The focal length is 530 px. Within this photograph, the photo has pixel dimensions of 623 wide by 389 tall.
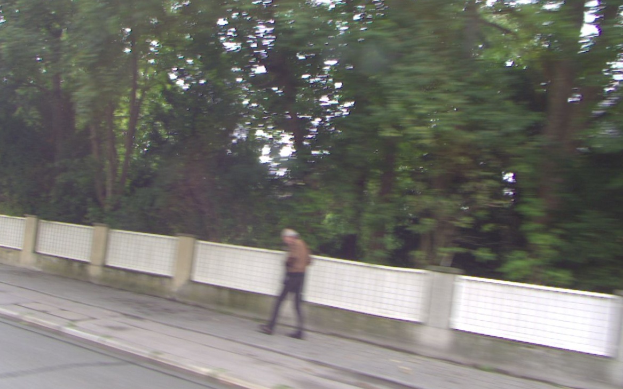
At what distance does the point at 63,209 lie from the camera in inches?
540

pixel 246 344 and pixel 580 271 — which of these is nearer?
pixel 246 344

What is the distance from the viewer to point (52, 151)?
1445cm

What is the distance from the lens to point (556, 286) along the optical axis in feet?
29.8

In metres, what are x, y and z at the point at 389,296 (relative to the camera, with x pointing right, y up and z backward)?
(1.43, -1.84, -9.94)

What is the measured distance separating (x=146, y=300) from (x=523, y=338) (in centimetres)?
746

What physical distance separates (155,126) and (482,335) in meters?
13.0

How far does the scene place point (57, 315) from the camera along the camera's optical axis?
27.8 ft

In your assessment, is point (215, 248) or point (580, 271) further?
point (215, 248)

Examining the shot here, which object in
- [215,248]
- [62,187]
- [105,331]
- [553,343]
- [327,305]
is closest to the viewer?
[105,331]

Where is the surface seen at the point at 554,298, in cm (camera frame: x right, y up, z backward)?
(384, -162, -891)

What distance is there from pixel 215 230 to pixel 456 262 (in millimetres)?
5368

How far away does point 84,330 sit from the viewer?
7667mm

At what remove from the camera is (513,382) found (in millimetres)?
8134

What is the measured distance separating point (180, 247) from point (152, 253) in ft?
3.28

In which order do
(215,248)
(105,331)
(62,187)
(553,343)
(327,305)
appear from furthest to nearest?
(62,187) > (215,248) > (327,305) > (553,343) > (105,331)

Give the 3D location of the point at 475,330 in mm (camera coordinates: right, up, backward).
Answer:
(2749, -2238, -9214)

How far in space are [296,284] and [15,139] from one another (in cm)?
1009

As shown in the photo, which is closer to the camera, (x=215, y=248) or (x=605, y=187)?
(x=605, y=187)

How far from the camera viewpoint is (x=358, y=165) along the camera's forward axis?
33.9 ft

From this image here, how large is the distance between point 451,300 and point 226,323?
4.06m

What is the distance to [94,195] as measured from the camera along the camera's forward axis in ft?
44.9

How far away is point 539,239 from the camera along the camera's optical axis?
30.1ft
